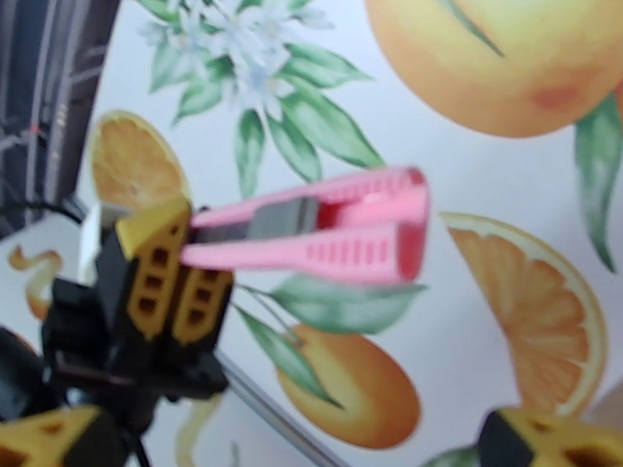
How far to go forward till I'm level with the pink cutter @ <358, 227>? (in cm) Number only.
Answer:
6.3
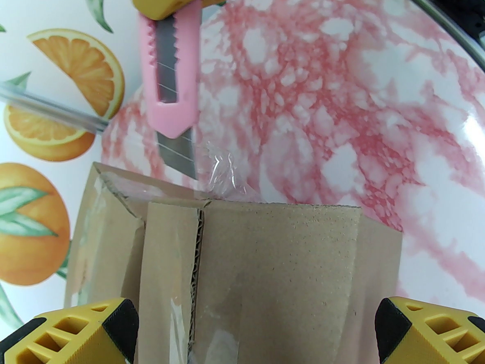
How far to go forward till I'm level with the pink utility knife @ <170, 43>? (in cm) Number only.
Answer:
5.4
